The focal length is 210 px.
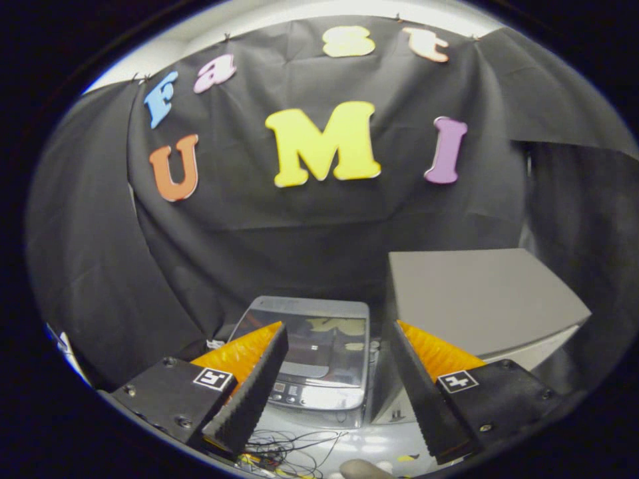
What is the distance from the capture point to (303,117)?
481 mm

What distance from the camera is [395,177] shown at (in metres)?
0.554

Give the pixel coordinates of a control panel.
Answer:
(296,394)

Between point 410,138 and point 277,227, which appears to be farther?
point 277,227

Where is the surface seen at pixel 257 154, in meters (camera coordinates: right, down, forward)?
(-0.183, -0.275, 0.545)

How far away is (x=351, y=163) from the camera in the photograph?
0.542m

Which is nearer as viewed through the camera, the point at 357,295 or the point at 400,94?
the point at 400,94

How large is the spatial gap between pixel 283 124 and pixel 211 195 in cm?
34.1

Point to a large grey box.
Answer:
[479,299]

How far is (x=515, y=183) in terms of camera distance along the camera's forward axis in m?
0.460

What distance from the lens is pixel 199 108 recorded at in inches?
18.01

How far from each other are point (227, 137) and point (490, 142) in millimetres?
809

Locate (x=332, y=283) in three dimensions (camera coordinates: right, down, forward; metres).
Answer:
(0.043, 0.177, 0.737)

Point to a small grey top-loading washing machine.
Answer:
(313, 352)

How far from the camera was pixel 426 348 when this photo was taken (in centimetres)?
10.2

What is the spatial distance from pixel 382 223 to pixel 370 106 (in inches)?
15.69

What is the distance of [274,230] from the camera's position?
670mm

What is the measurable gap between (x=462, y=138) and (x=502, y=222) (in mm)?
350

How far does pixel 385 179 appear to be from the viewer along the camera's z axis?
0.561 meters
